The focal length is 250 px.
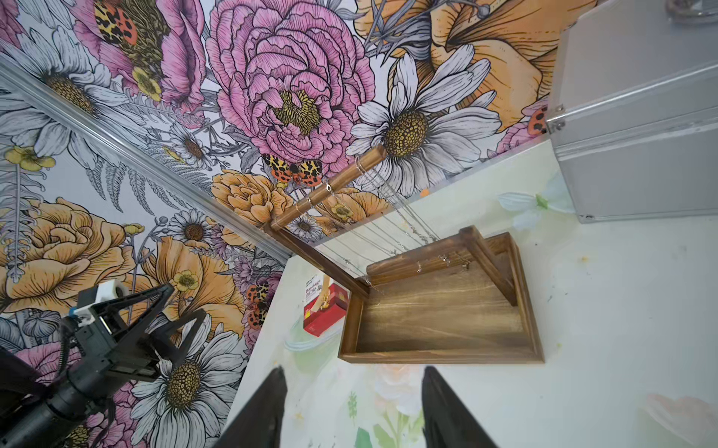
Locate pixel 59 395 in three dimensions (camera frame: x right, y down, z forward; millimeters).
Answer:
(-325, 166, 277)

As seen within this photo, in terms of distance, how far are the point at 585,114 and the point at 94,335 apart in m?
0.545

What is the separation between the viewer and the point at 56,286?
55.5 centimetres

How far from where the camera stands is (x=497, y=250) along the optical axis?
1.219 ft

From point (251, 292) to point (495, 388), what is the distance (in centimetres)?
76.2

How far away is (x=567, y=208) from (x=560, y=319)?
0.149 m

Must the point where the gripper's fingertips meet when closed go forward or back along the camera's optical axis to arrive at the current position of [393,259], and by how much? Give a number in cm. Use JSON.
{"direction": "forward", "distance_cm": 21.4}

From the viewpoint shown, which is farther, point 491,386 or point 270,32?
point 270,32

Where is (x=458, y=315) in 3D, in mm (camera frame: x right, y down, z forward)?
(157, 112, 371)

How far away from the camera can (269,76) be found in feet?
1.570

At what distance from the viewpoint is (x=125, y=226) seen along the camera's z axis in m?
0.668

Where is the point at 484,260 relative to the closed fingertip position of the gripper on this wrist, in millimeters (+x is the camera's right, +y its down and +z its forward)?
(141, -24, 173)

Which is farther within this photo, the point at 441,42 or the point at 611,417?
the point at 441,42

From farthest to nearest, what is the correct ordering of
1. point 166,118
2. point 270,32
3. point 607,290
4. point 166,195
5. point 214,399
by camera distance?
point 166,195, point 214,399, point 166,118, point 270,32, point 607,290

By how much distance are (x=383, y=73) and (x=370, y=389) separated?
498 millimetres

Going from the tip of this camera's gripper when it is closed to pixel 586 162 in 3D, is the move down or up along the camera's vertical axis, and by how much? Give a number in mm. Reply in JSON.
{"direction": "up", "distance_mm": 119}

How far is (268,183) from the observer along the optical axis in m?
0.712

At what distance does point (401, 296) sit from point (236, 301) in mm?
595

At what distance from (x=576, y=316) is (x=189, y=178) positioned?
3.034 ft

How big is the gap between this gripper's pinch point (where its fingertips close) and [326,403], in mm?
438

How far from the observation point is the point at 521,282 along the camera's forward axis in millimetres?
308

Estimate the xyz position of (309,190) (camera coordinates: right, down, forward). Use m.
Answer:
(-0.120, -0.112, 0.699)

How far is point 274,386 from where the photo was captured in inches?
3.16

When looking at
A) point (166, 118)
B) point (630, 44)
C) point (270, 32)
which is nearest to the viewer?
point (630, 44)

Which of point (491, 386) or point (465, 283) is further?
point (465, 283)

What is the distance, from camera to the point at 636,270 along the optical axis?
0.267m

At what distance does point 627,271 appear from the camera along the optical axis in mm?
271
